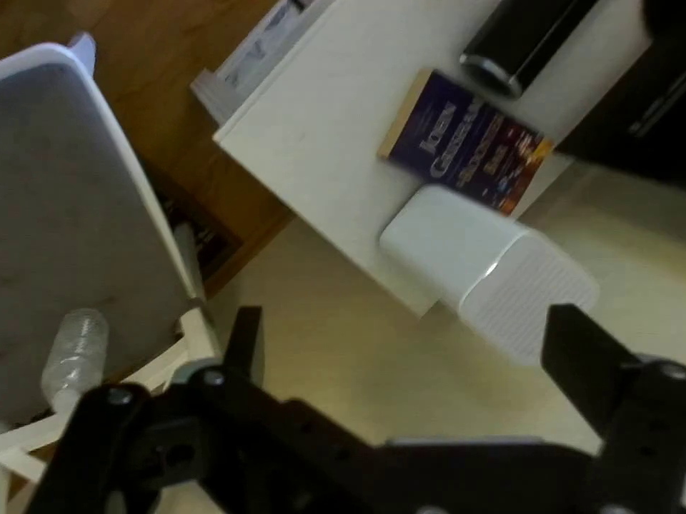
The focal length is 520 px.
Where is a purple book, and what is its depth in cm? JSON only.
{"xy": [456, 141], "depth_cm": 58.3}
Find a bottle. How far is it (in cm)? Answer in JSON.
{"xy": [74, 366], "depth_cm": 58.8}
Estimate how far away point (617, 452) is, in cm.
8.5
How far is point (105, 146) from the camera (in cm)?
65.0
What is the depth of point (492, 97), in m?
0.60
